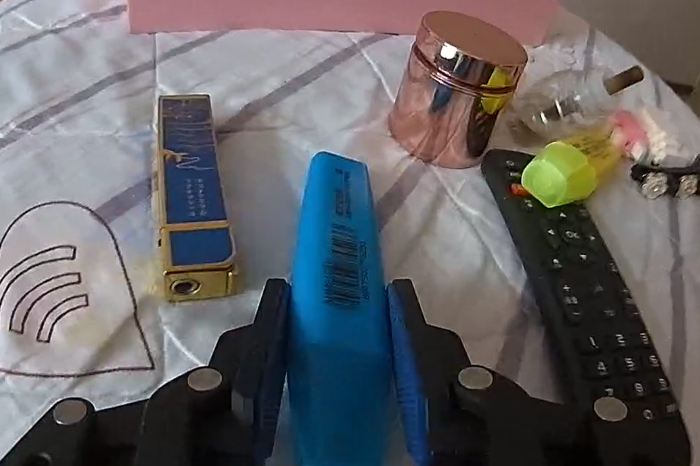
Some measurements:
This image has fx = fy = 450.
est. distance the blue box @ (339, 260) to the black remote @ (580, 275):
83 mm
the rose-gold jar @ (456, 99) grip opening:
42 mm
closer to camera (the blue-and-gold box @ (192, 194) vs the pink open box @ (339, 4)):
the blue-and-gold box
